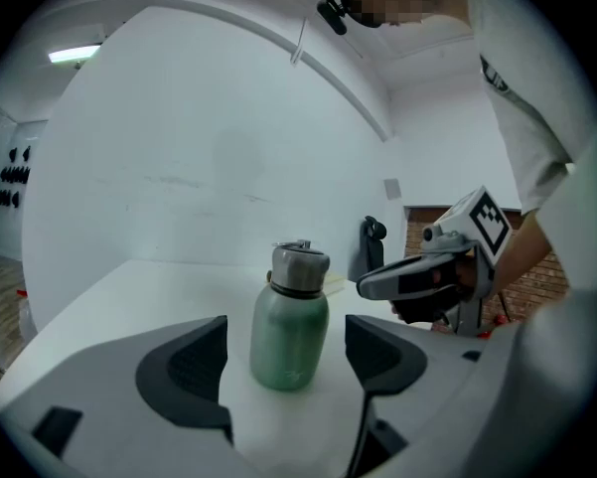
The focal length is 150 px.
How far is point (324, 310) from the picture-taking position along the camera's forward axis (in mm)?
122

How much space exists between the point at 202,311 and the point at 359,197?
1.182 m

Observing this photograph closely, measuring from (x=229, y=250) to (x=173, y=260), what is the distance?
8.33 inches

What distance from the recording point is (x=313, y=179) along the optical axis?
79.5 cm

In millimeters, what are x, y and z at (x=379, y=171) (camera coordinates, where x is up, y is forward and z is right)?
(679, 1349, 818)

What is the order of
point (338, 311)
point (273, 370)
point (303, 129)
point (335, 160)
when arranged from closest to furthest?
point (273, 370) → point (338, 311) → point (303, 129) → point (335, 160)

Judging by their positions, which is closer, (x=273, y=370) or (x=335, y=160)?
(x=273, y=370)

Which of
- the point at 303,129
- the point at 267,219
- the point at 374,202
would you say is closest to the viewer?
the point at 267,219

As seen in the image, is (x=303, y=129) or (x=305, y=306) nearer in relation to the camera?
(x=305, y=306)

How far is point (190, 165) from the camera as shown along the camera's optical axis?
17.03 inches

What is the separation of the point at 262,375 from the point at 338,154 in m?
1.108

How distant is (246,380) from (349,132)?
1.382 m

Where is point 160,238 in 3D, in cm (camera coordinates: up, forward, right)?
(0.7, 39.2, -46.2)

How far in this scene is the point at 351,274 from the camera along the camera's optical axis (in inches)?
44.15

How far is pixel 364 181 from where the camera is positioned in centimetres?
114.7

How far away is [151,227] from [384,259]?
1.790 metres

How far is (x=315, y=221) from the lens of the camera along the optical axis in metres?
0.824

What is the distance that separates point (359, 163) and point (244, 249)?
1077 millimetres

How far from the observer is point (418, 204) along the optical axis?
131.7cm

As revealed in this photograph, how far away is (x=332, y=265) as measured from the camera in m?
0.955

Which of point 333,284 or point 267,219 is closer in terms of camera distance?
point 333,284

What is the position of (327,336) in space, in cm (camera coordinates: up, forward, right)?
(-16.1, 22.0, 4.9)

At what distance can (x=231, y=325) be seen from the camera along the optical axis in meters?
0.204
